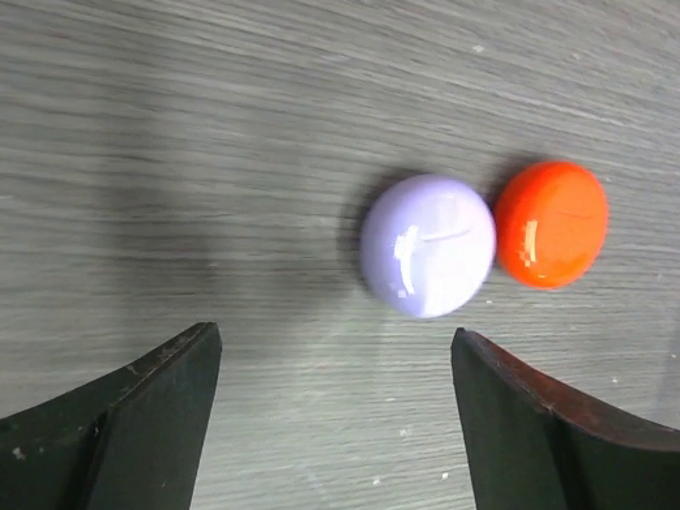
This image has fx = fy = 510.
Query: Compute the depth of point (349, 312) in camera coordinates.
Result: Around 182 mm.
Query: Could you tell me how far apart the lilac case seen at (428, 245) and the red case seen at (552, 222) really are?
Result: Around 53 mm.
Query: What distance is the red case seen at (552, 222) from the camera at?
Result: Around 186 mm.
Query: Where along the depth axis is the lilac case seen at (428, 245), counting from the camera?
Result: Around 166 mm.
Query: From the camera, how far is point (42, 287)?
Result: Around 140 mm.
